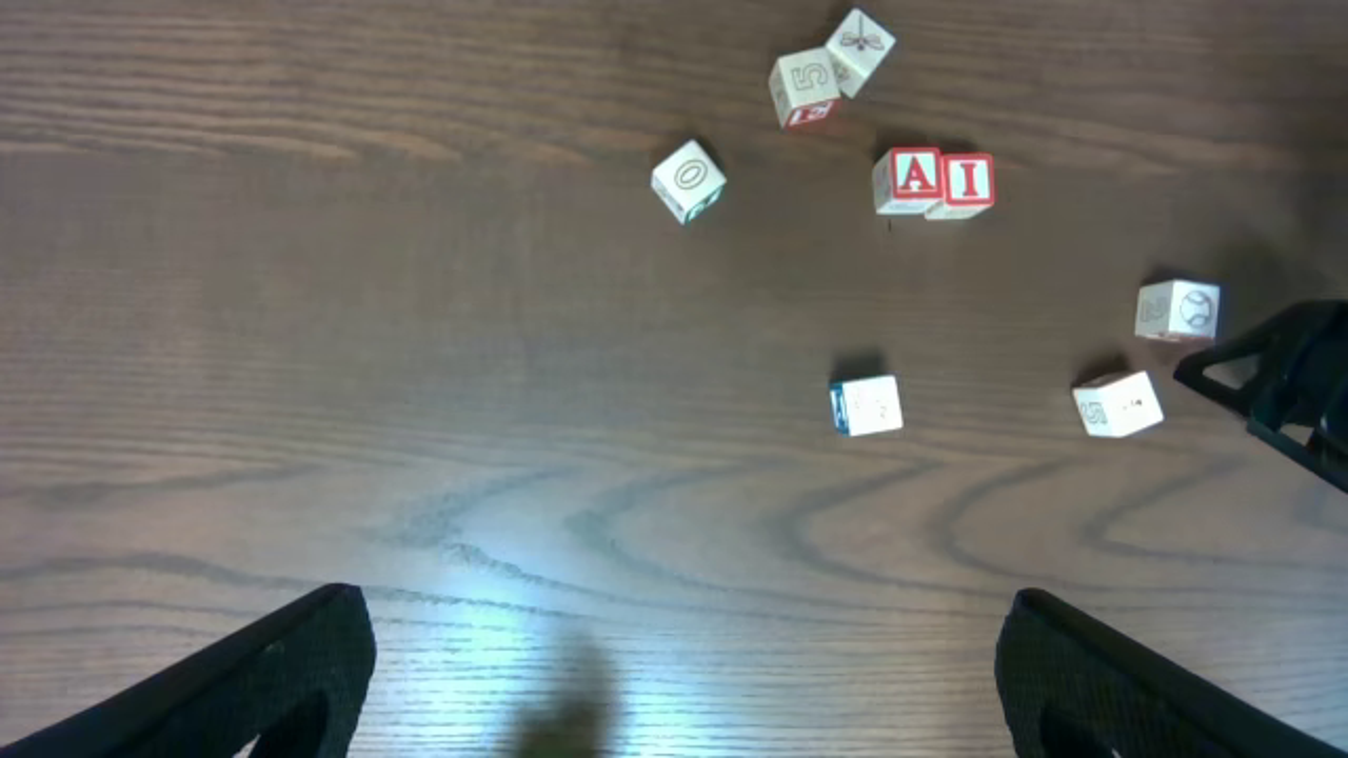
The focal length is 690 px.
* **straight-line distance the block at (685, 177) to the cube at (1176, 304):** 12 inches.
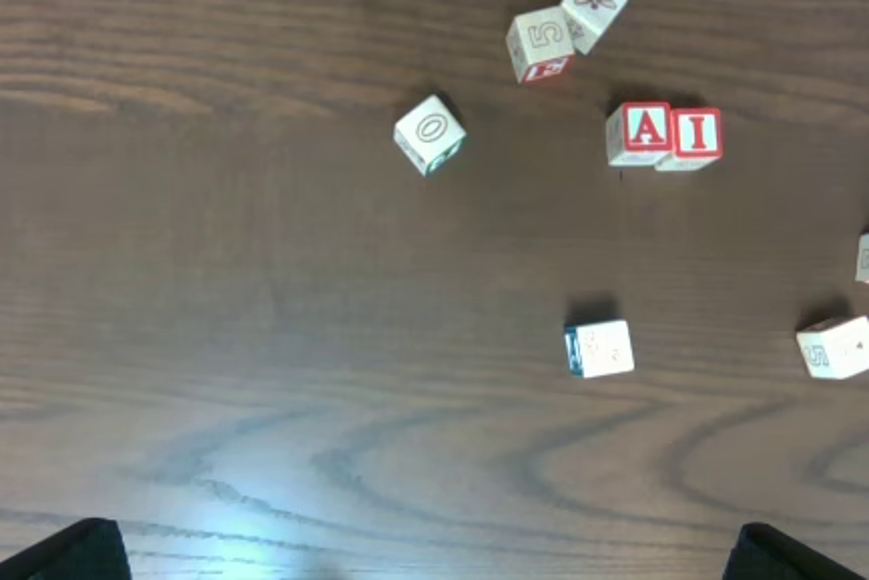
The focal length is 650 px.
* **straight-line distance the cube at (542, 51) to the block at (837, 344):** 10 inches.
